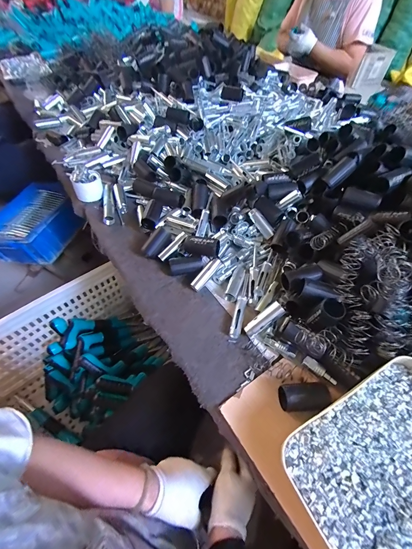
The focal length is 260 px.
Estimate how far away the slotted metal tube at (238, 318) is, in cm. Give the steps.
Edge pixels: (242, 297), (232, 341)
Real span: about 7.6 cm
Apparent span = sqrt((242 - 232)^2 + (341 - 297)^2) = 45 px
Distance = focal length * real span / apparent span = 260 * 7.6 / 45 = 43.9 cm
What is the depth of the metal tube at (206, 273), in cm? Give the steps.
Edge pixels: (219, 259), (193, 289)
Real span: about 7.4 cm
Apparent span = sqrt((219 - 193)^2 + (289 - 259)^2) = 40 px
Distance = focal length * real span / apparent span = 260 * 7.4 / 40 = 48.1 cm
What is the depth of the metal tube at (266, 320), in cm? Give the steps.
Edge pixels: (246, 334), (282, 306)
Real span: about 7.3 cm
Apparent span = sqrt((282 - 246)^2 + (334 - 306)^2) = 46 px
Distance = focal length * real span / apparent span = 260 * 7.3 / 46 = 41.3 cm
